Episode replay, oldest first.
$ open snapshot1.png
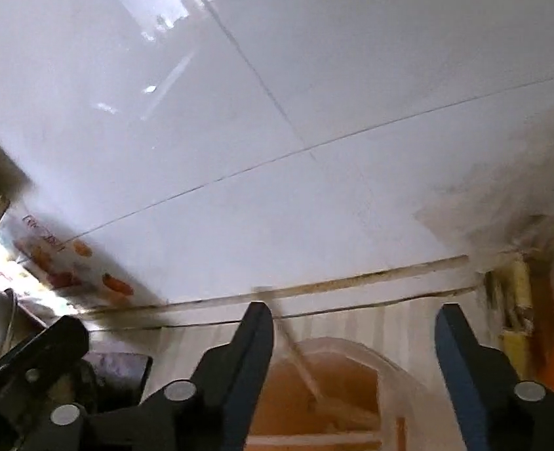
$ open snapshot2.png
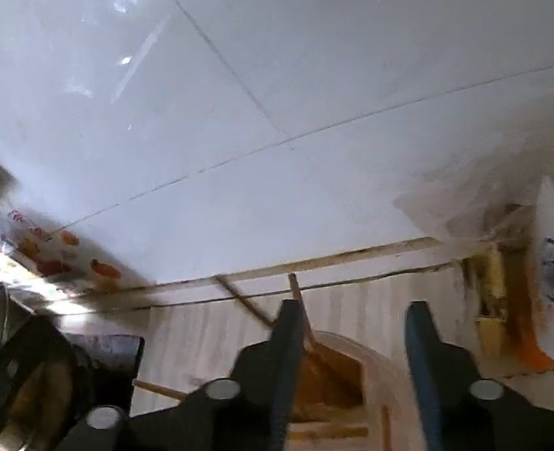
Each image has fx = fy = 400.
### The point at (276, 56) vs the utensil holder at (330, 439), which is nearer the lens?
the utensil holder at (330, 439)

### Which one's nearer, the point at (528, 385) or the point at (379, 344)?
the point at (528, 385)

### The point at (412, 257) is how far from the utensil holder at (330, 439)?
27.6 centimetres

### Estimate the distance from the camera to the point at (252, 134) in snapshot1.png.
32.7 centimetres

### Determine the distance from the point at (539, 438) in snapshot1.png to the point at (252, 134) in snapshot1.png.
30.4 centimetres

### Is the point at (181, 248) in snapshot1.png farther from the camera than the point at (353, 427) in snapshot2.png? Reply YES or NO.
YES

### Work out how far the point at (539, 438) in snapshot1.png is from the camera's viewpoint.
5.1 centimetres

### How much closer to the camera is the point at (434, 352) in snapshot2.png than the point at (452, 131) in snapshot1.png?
19.0 centimetres

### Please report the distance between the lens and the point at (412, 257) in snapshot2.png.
44.5 centimetres

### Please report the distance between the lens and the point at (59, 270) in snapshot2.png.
69.8 centimetres

